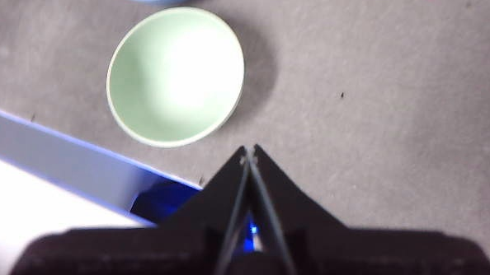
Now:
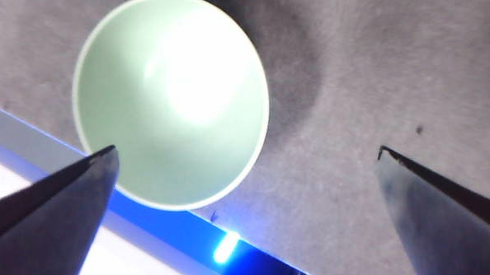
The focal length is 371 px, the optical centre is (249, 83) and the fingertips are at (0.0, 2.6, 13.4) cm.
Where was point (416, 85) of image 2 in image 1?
[337, 67]
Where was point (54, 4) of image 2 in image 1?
[85, 40]
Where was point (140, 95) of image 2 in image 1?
[149, 91]
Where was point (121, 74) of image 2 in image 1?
[138, 74]
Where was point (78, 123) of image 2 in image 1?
[110, 101]
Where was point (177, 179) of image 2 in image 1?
[167, 134]
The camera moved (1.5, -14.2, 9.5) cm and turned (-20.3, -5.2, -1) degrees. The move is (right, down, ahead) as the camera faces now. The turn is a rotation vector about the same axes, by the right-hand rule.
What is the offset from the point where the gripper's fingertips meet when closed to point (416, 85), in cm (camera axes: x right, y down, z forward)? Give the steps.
Same point in image 1: (337, 67)
Lens distortion: small
Without the rotation = (337, 67) rotated by (20.3, 5.2, 1) degrees = (384, -73)
Disparity in y = -73 − 85 = -158 px
Pixels from centre = -73 − 83 = -156 px
Depth = (focal length × move down − pixels from centre × move ahead) / disparity = (371 × (-14.2) − (-156) × 9.5) / (-158) = (-5268.2 − (-1482)) / (-158) = -3786.2 / (-158) = 24.0 cm
Right of the camera = (x − centre x) × depth / focal length = (416 − 249) × 24.0 / 371 = 10.8 cm
Down from the camera = (y − centre y) × depth / focal length = (85 − 83) × 24.0 / 371 = 0.1 cm
From the fingertips = (right, down, depth) − fingertips = (10.8, 0.1, 24.0) − (0.0, 2.6, 13.4) = (10.8, -2.5, 10.6) cm
Between the fingers? no
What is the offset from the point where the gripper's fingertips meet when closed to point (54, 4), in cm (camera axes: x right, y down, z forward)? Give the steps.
Same point in image 1: (85, 40)
Lens distortion: small
Without the rotation = (85, 40) rotated by (20.3, 5.2, 1) degrees = (110, -104)
Disparity in y = -104 − 4 = -108 px
Pixels from centre = -104 − 83 = -187 px
Depth = (focal length × move down − pixels from centre × move ahead) / disparity = (371 × (-14.2) − (-187) × 9.5) / (-108) = (-5268.2 − (-1776.5)) / (-108) = -3491.7 / (-108) = 32.3 cm
Right of the camera = (x − centre x) × depth / focal length = (54 − 249) × 32.3 / 371 = -17.0 cm
Down from the camera = (y − centre y) × depth / focal length = (4 − 83) × 32.3 / 371 = -6.9 cm
From the fingertips = (right, down, depth) − fingertips = (-17.0, -6.9, 32.3) − (0.0, 2.6, 13.4) = (-17.0, -9.5, 18.9) cm
Between the fingers? no
